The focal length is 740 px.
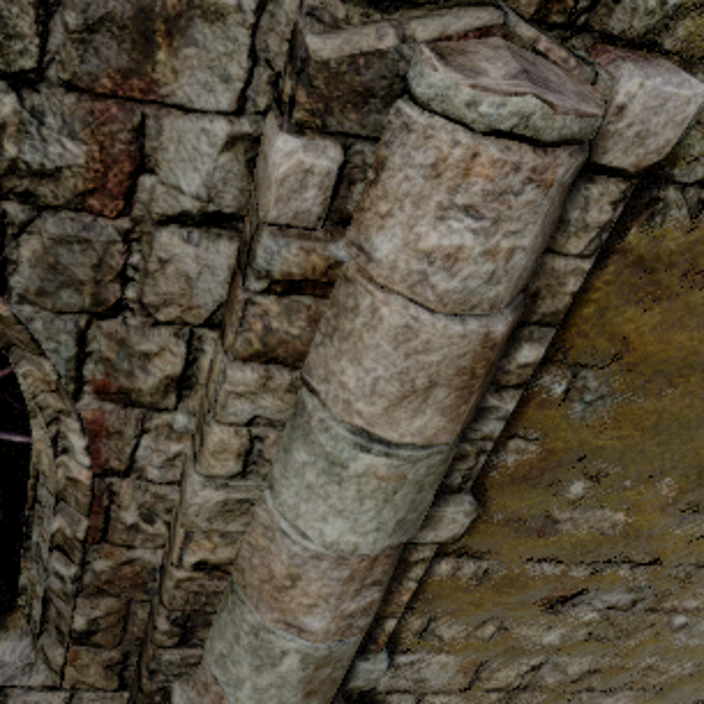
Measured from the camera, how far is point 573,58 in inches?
93.6

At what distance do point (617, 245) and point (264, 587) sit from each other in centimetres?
211

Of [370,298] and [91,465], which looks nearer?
[370,298]

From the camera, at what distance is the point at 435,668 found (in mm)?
5249

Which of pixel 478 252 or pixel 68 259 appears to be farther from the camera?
pixel 68 259

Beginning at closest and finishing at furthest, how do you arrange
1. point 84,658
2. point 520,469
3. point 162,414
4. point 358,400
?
point 358,400, point 162,414, point 520,469, point 84,658

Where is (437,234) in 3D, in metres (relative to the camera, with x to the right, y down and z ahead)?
(0.25, -0.38, 2.38)

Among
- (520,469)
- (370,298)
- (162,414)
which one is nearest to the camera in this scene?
(370,298)

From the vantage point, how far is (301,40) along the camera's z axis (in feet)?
7.10

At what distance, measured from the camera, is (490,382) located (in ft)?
10.0

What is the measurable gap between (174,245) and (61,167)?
1.73ft

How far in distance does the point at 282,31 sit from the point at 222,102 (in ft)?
1.02

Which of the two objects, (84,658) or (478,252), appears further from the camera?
(84,658)

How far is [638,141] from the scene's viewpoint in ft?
8.51

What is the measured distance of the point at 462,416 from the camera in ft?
9.50

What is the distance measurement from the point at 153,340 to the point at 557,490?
2333mm

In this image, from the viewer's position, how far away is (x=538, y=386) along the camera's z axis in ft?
12.2

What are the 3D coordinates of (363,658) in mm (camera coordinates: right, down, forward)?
(4, 1647, 4525)

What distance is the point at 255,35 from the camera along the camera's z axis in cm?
226

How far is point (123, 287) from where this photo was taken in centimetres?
279

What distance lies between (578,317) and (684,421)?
102 cm

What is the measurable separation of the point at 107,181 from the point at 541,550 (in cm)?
327

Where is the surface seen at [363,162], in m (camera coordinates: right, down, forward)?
(0.03, -0.63, 2.42)
